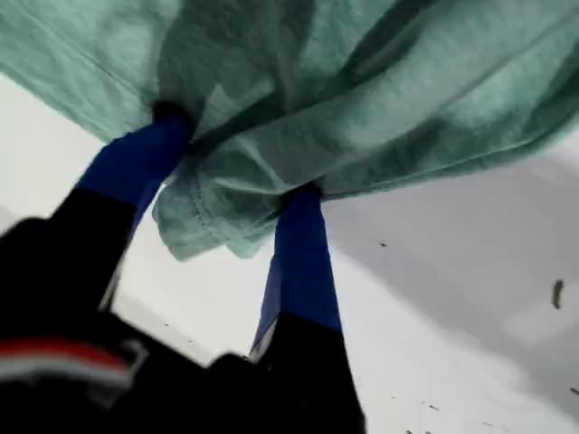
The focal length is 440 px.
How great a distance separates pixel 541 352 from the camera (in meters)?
0.14

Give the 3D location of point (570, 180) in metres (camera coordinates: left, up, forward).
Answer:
(-0.066, 0.009, 0.105)

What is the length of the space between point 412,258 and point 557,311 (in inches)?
1.75

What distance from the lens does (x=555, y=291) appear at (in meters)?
0.13

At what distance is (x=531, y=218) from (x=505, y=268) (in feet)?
0.06

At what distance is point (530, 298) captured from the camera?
0.13 metres

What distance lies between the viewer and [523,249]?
121 mm

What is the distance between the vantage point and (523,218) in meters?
0.12

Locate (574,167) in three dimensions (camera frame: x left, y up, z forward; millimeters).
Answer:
(-65, 11, 102)

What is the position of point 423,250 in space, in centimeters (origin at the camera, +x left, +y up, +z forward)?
(-4.1, -1.0, 13.3)

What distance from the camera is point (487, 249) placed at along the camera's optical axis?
12.5cm

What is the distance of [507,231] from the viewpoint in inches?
4.70

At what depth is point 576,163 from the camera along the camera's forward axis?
0.330ft

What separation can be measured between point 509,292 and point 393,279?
3.3cm

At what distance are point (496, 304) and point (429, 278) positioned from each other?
21mm

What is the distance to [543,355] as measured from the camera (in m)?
0.15
